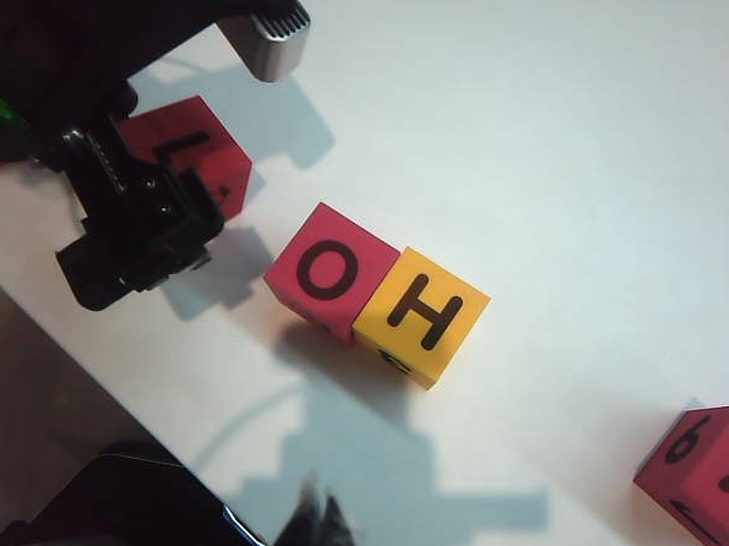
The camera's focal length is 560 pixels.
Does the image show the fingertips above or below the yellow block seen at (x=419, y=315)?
Below.
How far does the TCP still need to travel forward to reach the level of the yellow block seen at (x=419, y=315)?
~0.164 metres.
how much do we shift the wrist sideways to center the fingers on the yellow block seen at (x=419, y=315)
0.028 metres right.
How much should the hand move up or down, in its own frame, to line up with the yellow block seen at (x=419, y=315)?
0.070 metres down.
